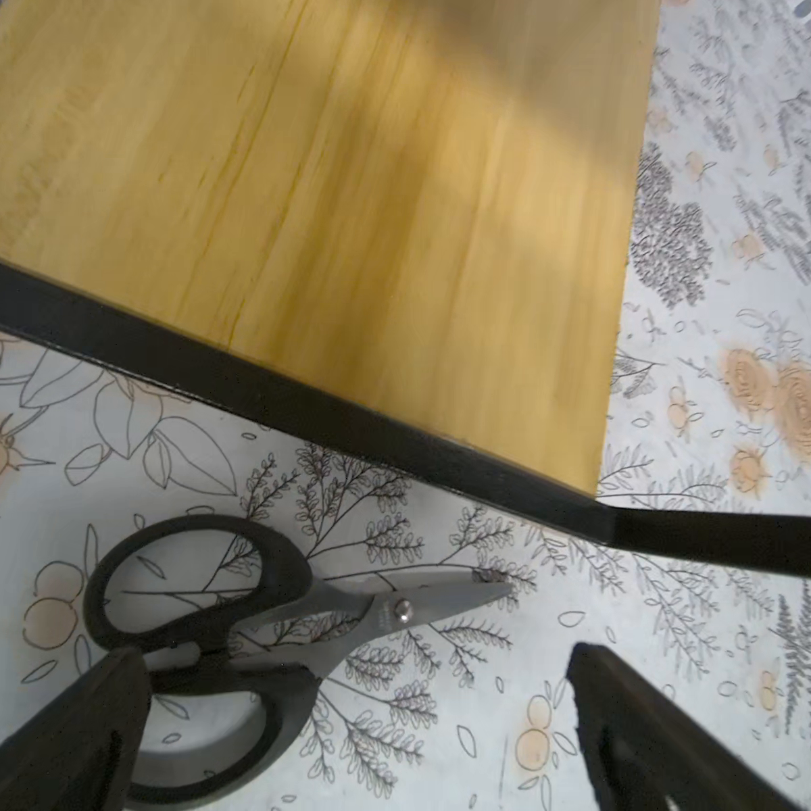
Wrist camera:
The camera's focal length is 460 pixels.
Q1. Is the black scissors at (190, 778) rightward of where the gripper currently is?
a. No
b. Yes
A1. a

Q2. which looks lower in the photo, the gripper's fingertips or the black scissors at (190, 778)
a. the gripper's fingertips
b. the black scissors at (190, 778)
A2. b

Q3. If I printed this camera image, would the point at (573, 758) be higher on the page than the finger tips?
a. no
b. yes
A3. a

